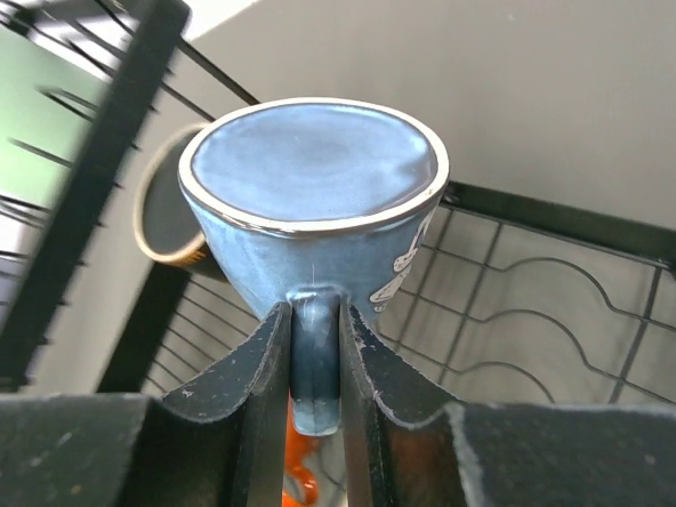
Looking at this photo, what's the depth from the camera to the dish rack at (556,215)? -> 9.9 inches
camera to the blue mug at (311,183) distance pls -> 6.1 inches
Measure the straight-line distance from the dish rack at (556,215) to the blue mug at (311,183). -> 6.4 inches
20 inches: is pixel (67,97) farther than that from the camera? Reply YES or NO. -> NO
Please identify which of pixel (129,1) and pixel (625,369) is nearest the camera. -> pixel (129,1)
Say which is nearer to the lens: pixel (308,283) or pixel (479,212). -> pixel (308,283)
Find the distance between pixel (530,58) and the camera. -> 13.3 inches
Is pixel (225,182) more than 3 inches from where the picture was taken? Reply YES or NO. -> YES
